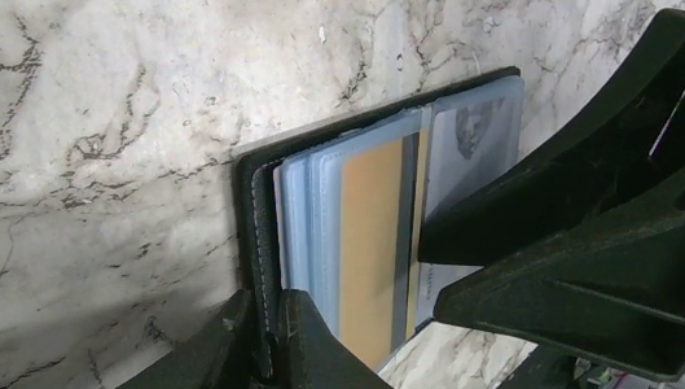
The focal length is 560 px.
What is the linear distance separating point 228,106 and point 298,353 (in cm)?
7.4

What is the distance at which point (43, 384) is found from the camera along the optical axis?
0.12 metres

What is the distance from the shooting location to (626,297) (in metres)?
0.18

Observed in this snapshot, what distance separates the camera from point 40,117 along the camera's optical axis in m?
0.11

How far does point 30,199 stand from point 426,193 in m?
0.14

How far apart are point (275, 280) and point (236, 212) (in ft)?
0.08

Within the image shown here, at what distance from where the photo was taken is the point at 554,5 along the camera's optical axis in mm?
282

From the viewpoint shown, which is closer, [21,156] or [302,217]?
[21,156]

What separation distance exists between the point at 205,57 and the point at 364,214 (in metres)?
0.07

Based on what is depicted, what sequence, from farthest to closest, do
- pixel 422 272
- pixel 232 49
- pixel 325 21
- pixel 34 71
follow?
pixel 422 272 > pixel 325 21 > pixel 232 49 > pixel 34 71

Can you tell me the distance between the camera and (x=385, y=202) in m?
0.19

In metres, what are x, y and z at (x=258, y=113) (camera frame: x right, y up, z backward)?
(-0.023, 0.022, -0.154)

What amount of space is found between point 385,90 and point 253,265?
7.8 centimetres

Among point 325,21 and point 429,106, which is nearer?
point 325,21

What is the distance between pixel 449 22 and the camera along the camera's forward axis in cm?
21.6

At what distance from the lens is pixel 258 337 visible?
147mm

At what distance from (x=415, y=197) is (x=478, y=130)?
1.72 inches

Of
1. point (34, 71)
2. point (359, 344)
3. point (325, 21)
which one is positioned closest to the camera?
point (34, 71)

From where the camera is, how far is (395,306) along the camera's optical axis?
0.21 meters

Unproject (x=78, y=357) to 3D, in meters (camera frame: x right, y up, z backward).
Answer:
(-0.063, -0.039, -0.126)

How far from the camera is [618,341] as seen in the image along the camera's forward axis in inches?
7.69

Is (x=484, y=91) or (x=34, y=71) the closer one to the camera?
(x=34, y=71)

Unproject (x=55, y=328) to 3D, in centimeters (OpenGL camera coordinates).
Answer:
(-6.5, -3.0, -12.0)
